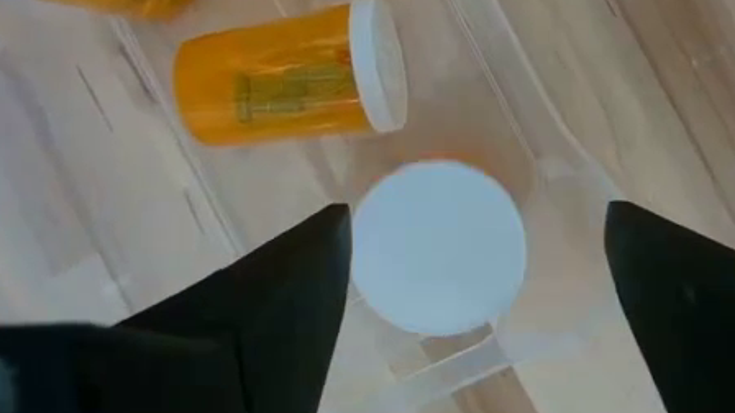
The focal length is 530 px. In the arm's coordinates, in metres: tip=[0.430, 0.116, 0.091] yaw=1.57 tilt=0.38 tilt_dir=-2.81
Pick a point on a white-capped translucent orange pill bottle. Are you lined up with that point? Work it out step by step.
White-capped translucent orange pill bottle: at (437, 243)
Spot straight below the gripper: (488, 212)
Error right in the image ≈ -0.012 m
Error up in the image ≈ -0.008 m
Image right, in the arm's axes = (cos(yaw), sin(yaw)) = (cos(1.57), sin(1.57)) = (0.001, 1.000)
Image up, in the arm's axes = (-sin(yaw), cos(yaw)) = (-1.000, 0.001)
Move = error right × image right + error up × image up = -0.012 × (0.001, 1.000) + (-0.008) × (-1.000, 0.001) = (0.008, -0.012) m
Goal = tip + move = (0.430, 0.116) + (0.008, -0.012) = (0.438, 0.104) m
Length of the move = √(0.008² + (-0.012)²) = 0.014 m
Lined up (within 0.02 m)? 0.014 < 0.02, so yes
